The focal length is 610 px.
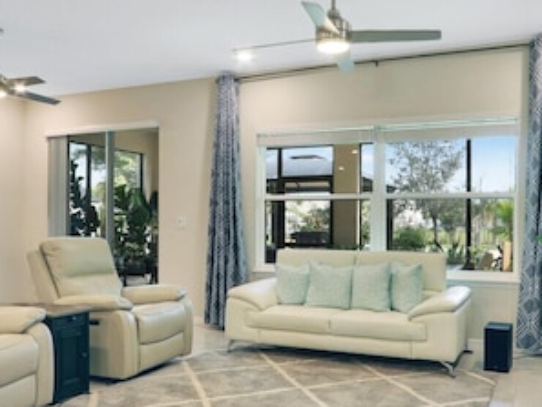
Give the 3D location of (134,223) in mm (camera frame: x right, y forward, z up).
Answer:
(-1757, 7931, -253)

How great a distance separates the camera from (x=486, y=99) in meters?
5.60

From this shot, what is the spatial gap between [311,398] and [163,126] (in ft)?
13.2

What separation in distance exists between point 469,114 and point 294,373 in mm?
2845

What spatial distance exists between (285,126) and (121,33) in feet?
6.58

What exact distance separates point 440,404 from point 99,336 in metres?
2.46

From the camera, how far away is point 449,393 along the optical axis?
4.23 meters

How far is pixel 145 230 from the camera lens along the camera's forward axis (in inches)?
314

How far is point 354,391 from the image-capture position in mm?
4310

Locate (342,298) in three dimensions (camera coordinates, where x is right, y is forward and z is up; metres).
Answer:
(0.62, 5.35, -0.82)

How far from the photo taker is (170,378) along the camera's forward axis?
466cm

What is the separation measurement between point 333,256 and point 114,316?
7.11 feet

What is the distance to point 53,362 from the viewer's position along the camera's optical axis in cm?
399

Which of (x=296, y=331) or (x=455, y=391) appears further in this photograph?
(x=296, y=331)

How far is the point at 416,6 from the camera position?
14.8 ft

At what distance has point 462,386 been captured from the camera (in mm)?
4399

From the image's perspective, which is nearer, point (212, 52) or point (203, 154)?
point (212, 52)

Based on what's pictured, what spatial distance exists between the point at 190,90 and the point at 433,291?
11.5 ft

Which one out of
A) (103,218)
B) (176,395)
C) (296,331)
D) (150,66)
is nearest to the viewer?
(176,395)

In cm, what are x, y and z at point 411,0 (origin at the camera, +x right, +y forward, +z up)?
(102, 439, 146)

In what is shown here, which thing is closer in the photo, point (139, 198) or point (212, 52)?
point (212, 52)

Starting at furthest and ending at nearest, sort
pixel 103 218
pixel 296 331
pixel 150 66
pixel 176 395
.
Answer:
pixel 103 218, pixel 150 66, pixel 296 331, pixel 176 395

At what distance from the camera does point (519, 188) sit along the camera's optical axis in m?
5.50
